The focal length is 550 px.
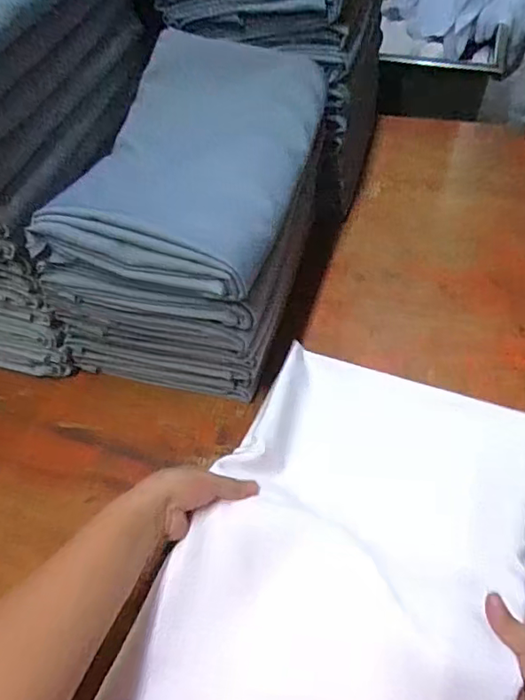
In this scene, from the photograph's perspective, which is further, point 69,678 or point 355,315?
point 355,315

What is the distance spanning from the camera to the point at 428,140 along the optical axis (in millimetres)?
1144

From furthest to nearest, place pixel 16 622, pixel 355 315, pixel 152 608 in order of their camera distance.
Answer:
1. pixel 355 315
2. pixel 152 608
3. pixel 16 622

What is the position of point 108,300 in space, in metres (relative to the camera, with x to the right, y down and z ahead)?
(-0.170, -0.054, 0.607)

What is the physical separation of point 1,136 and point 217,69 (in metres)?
0.305

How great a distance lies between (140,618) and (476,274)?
650mm

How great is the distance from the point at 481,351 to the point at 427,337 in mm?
75

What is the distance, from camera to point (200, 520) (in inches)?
21.13

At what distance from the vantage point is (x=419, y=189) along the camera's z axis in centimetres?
100.3

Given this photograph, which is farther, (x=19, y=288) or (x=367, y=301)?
(x=367, y=301)

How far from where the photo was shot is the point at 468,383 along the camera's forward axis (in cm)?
70.6

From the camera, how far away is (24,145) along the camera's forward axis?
583mm

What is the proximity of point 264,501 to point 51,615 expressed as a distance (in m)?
0.236

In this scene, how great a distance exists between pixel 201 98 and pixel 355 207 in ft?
1.202

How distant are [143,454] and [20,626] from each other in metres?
0.310

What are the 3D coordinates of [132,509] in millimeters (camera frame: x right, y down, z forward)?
(-109, 134, 460)

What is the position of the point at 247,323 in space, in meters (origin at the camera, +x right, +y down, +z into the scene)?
(-0.015, -0.027, 0.574)

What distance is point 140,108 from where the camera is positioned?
0.725 metres

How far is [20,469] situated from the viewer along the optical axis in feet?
2.195

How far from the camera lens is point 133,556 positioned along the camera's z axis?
453 millimetres

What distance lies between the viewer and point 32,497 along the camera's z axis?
2.154ft

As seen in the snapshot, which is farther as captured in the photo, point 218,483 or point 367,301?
point 367,301

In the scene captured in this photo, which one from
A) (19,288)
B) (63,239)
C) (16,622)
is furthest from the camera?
(19,288)
